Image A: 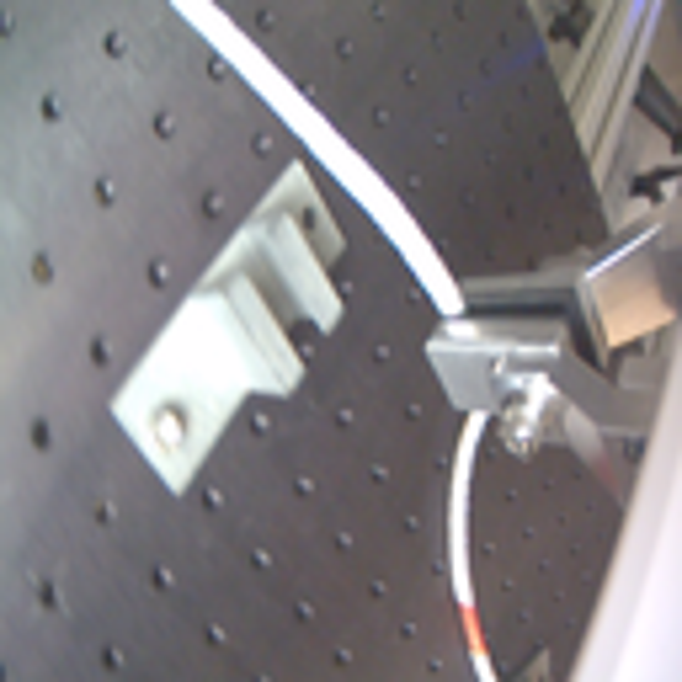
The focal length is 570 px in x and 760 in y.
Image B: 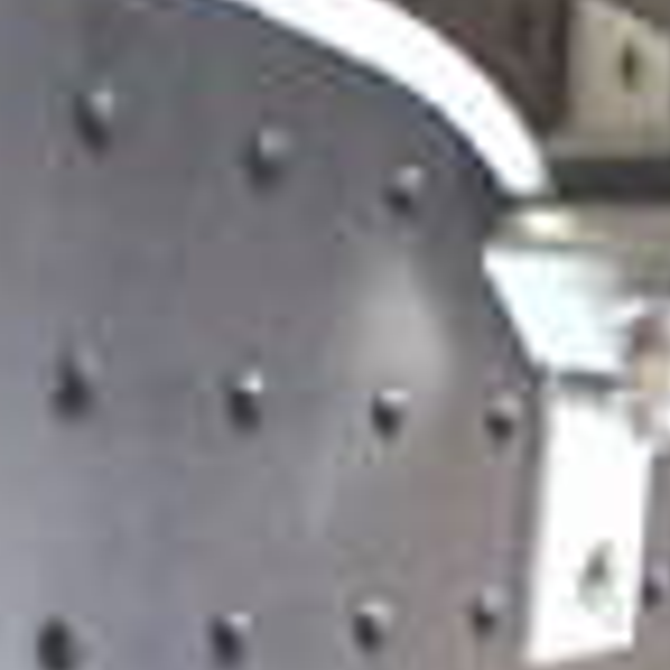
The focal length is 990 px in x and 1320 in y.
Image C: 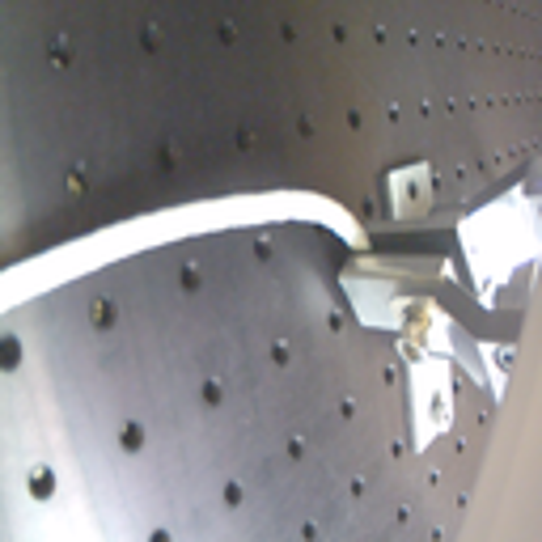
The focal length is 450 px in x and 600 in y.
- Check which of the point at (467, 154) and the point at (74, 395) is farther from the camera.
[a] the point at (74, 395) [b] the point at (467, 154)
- [b]
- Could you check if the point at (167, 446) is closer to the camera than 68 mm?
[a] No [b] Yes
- [a]
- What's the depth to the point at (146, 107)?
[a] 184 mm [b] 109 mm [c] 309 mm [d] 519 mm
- [b]
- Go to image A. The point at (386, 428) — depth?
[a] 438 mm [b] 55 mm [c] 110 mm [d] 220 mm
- [d]
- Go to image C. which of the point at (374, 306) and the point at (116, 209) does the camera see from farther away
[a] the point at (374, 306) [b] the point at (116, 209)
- [a]
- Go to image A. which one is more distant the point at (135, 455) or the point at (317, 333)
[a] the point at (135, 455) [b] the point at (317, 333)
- [b]
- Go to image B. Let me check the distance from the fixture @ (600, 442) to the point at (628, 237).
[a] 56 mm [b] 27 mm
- [a]
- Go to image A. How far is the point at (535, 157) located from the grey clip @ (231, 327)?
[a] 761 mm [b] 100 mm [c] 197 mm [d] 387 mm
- [c]
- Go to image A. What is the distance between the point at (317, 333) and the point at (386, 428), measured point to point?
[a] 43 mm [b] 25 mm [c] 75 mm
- [a]
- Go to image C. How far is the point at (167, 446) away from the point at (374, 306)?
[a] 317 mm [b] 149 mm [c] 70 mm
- [c]
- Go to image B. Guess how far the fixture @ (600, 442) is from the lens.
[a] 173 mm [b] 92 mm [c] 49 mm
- [a]
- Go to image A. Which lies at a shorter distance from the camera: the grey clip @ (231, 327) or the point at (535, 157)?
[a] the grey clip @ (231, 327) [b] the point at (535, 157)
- [a]
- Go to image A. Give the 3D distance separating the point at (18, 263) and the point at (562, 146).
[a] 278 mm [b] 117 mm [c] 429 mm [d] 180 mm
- [a]
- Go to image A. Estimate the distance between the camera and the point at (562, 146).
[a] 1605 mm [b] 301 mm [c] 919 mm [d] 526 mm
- [b]
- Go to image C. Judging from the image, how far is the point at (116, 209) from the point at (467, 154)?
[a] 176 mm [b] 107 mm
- [a]
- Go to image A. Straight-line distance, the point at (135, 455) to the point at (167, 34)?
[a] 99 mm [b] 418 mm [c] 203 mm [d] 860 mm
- [a]
